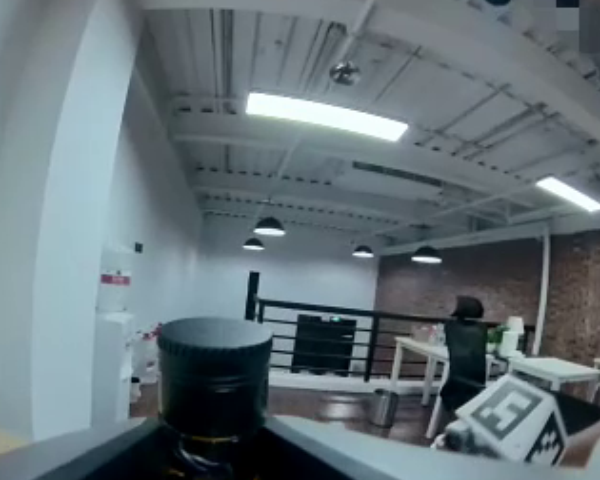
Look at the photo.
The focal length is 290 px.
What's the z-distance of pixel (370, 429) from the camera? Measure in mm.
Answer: 2334
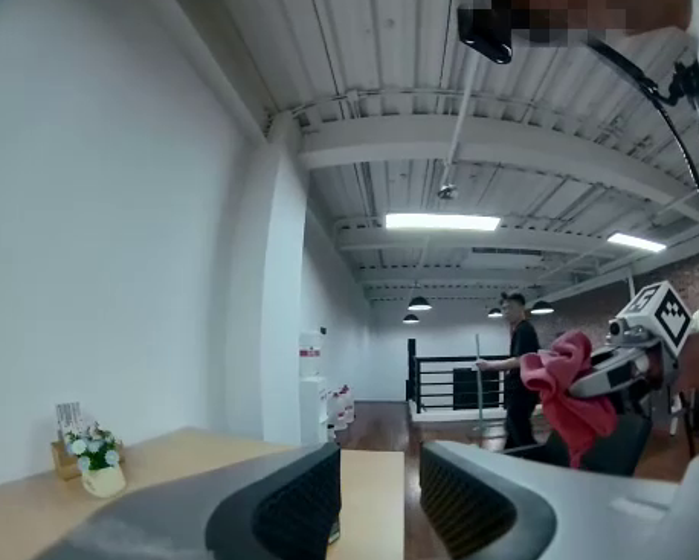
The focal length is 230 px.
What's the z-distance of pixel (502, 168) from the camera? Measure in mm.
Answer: 2118
